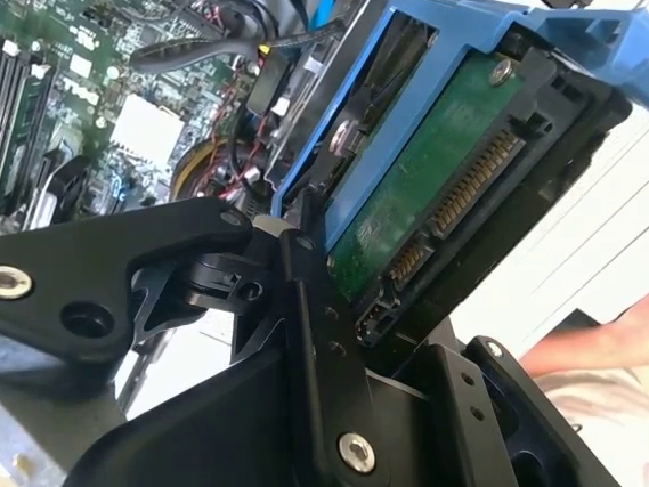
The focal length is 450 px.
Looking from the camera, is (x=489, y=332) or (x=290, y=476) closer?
(x=290, y=476)

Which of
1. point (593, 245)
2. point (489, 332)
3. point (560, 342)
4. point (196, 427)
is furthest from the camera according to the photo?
point (560, 342)

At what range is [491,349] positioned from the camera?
118mm

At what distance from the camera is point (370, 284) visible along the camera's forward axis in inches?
4.37

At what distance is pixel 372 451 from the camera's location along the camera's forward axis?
6.7 cm

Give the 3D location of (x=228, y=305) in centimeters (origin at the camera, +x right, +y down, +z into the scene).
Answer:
(-2.3, 1.5, 10.7)

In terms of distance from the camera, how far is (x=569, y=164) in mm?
87

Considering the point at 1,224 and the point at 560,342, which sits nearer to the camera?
the point at 1,224

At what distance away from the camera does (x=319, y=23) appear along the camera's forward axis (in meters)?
0.247

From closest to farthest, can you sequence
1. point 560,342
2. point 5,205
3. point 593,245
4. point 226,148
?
1. point 226,148
2. point 5,205
3. point 593,245
4. point 560,342

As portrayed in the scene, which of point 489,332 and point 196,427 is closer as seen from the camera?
point 196,427

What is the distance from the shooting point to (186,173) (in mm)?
309

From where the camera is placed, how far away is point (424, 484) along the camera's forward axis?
0.248 ft

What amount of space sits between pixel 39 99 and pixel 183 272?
0.322m

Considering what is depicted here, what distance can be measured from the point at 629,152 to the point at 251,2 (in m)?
0.329

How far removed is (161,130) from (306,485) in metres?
0.342

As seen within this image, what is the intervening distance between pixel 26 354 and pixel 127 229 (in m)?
0.032

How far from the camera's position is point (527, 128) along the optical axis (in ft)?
0.287

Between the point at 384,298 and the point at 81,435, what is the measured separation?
6.8 centimetres

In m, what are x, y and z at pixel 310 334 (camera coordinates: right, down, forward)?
(-0.003, 0.017, 0.083)

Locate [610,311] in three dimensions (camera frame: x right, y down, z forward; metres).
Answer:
(0.384, 0.092, 0.598)

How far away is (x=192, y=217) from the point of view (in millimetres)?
101

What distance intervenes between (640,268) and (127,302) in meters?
0.620
